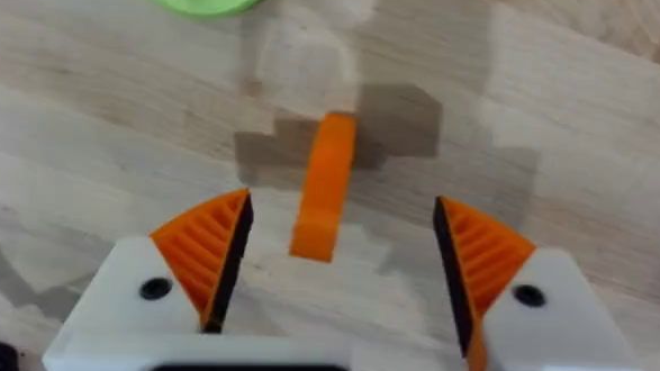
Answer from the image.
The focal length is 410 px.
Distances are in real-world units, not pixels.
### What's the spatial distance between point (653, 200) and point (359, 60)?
0.200 m

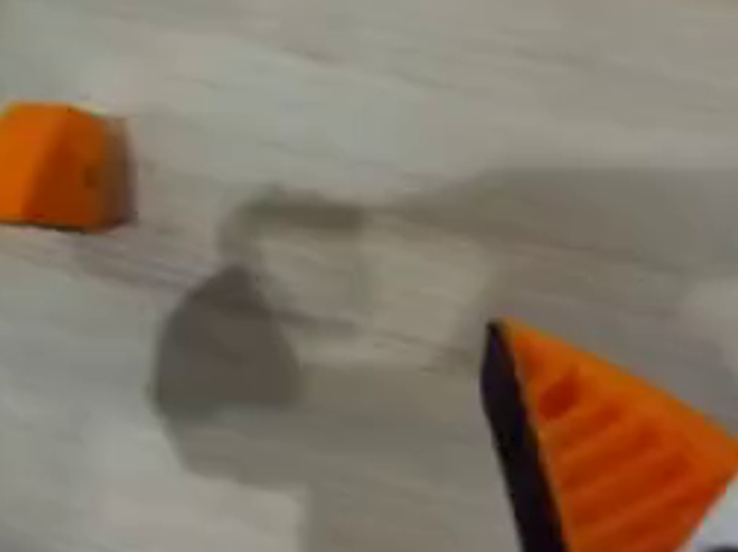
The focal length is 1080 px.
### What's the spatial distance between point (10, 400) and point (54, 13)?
0.140 m

